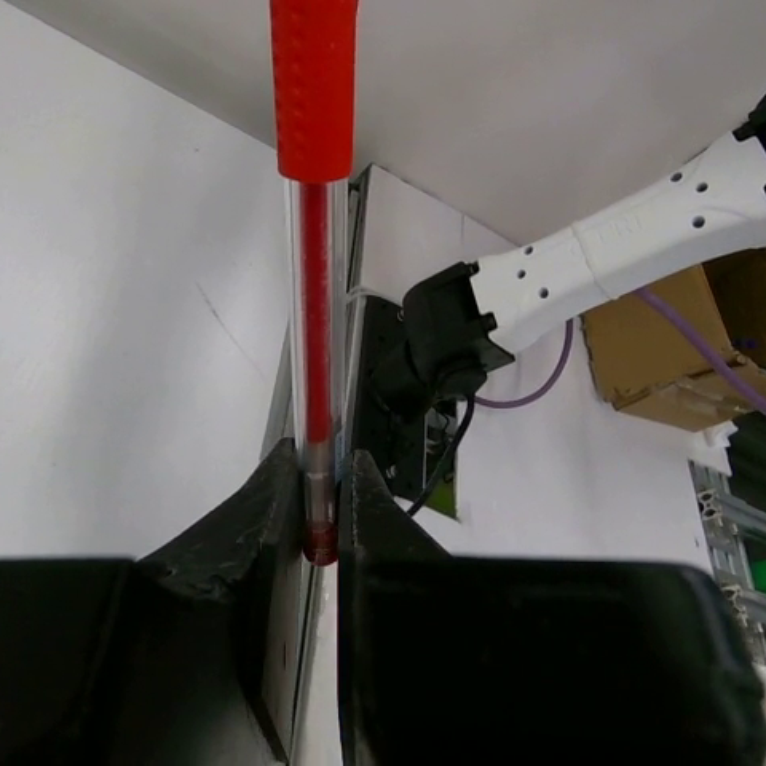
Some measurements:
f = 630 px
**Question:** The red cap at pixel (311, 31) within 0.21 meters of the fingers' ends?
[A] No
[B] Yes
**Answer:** [B] Yes

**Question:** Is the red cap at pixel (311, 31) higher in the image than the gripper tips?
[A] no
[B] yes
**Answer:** [B] yes

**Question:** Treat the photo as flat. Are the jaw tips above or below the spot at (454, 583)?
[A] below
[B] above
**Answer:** [B] above

